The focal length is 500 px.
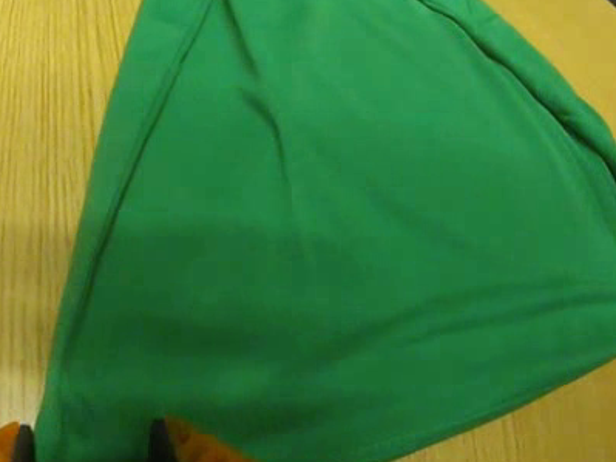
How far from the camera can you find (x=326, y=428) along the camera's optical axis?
140mm

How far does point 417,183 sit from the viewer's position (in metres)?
0.206

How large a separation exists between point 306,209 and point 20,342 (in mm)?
106

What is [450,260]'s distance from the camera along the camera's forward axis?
0.631 ft

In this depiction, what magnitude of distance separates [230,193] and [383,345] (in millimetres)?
78

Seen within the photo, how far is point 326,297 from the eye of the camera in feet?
0.521

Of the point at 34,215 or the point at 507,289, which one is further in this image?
the point at 507,289

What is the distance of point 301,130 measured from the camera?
193mm

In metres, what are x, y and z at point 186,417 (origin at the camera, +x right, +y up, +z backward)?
(-0.029, -0.058, -0.124)

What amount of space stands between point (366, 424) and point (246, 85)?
5.90 inches

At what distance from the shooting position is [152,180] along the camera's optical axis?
6.12 inches

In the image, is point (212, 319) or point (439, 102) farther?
point (439, 102)

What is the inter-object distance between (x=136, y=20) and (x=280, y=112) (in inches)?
3.22

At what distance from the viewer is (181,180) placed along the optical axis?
16.0 centimetres

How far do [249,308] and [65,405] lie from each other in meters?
0.061

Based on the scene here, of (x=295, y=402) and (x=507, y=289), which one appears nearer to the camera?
(x=295, y=402)

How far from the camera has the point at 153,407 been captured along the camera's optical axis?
12.1 cm

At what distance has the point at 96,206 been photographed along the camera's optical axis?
0.468 ft

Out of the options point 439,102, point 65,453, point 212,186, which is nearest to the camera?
point 65,453

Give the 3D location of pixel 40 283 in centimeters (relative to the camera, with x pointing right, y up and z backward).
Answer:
(-7.4, -1.8, -12.4)

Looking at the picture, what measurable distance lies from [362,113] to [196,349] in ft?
0.449

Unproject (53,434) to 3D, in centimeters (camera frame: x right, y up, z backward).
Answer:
(-6.0, -6.2, -10.6)

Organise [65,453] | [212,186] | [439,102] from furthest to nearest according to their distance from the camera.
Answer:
[439,102] > [212,186] > [65,453]
